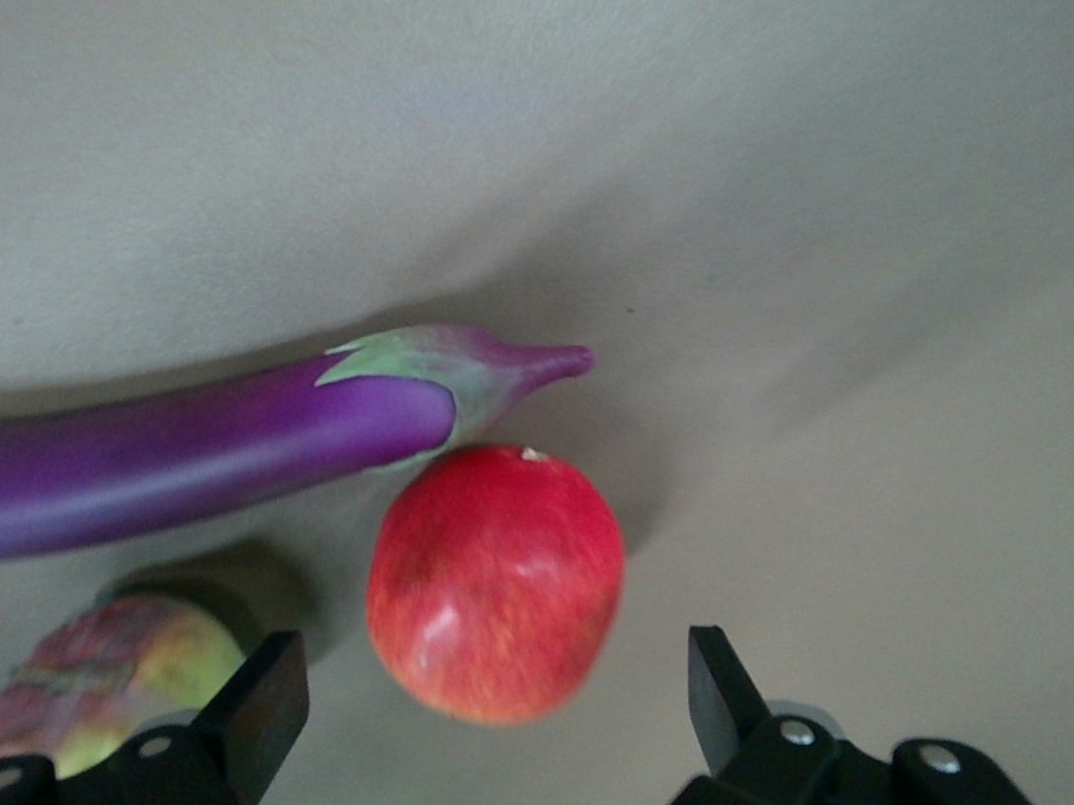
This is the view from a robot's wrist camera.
Should a gripper that must stay clear of the eggplant at x=118, y=470 avoid moving right from the red fruit at x=497, y=560, as seen by the camera?
no
If we keep only the pixel columns to the right of the eggplant at x=118, y=470's center, is the red fruit at x=497, y=560's center kept?
yes
